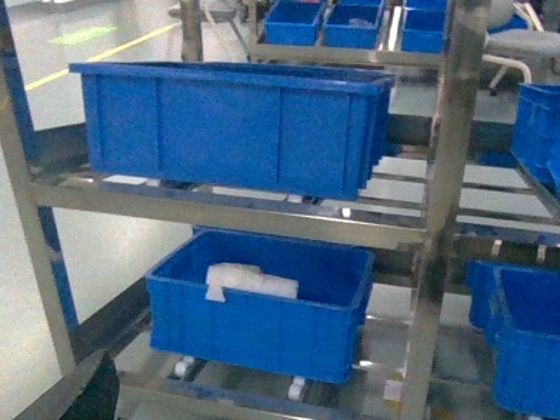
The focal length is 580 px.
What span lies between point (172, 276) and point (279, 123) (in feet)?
1.72

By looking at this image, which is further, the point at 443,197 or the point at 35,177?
the point at 35,177

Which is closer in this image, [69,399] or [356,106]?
[69,399]

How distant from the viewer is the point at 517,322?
125.5cm

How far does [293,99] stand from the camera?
2.755 ft

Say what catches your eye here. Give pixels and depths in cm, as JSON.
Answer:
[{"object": "shelf", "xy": [227, 199], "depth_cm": 88.8}]

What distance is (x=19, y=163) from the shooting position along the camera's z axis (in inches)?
36.73

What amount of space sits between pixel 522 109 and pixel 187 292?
0.84 m

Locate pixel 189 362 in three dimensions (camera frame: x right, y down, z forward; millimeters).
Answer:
(-184, 312, 1174)

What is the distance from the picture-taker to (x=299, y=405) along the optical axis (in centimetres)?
105.4

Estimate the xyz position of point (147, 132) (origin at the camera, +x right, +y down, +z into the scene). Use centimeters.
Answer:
(-20.5, -12.1, 92.2)

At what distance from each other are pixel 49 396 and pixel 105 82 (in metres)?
0.89

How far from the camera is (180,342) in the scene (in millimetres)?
1174

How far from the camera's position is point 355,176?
0.85 m

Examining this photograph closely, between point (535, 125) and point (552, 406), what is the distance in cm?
54.2

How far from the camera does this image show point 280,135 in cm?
86.2

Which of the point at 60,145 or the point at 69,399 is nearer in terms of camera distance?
the point at 69,399

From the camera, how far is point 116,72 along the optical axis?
903 mm
